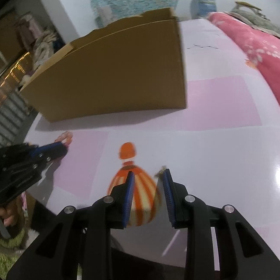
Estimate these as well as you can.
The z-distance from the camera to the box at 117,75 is 13 cm.
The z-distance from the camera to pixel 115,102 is 17 cm.
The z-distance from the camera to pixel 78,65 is 12 cm.
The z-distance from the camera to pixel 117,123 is 18 cm.
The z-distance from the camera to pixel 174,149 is 14 cm.
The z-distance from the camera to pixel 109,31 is 24 cm.
